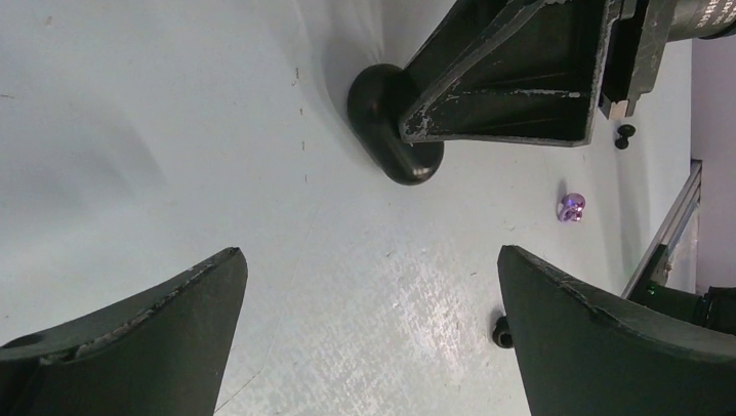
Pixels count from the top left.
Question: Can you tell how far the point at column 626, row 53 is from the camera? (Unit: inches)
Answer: 6.6in

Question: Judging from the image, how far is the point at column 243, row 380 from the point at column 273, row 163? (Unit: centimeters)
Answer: 9.7cm

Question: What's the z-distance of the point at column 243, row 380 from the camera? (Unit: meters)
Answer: 0.197m

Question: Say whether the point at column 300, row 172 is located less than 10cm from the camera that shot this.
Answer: Nope

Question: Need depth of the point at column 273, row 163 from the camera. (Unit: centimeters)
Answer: 19.1cm

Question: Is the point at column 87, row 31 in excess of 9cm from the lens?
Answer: Yep

